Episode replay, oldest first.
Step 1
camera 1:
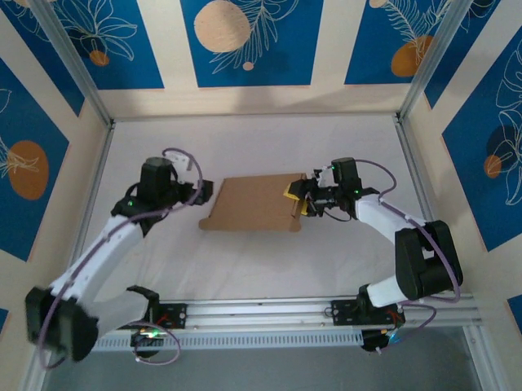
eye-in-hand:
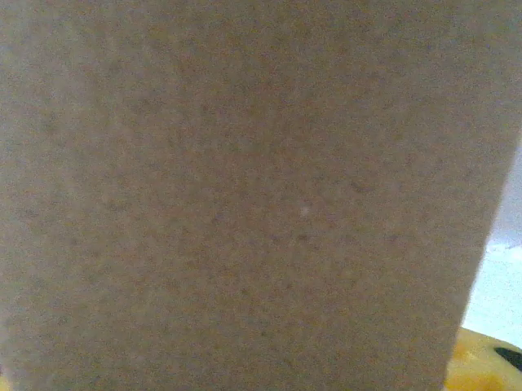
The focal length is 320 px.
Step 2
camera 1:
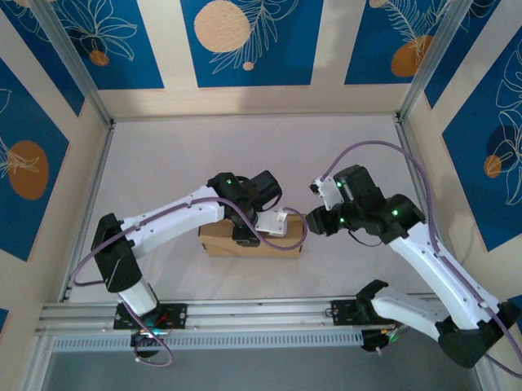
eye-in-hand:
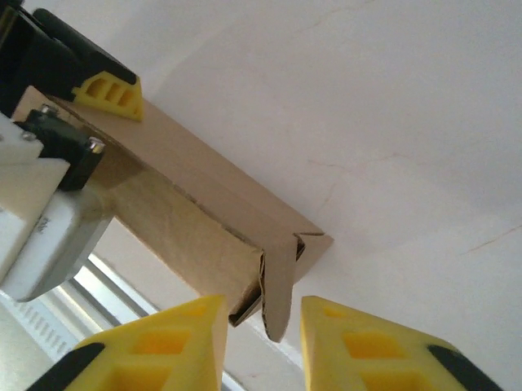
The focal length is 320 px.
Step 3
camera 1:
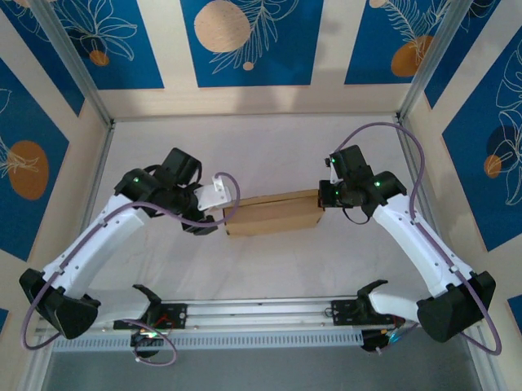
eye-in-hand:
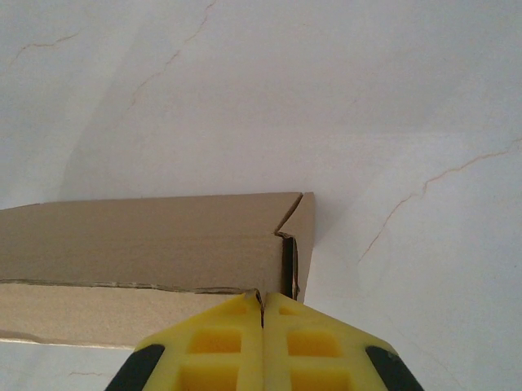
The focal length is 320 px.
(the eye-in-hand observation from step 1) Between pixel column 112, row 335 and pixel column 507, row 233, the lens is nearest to pixel column 112, row 335.
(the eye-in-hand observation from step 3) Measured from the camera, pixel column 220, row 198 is 0.292 m away.
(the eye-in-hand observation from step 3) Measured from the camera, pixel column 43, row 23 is 0.354 m away.
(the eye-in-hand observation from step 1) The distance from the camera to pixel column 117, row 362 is 0.044 m.
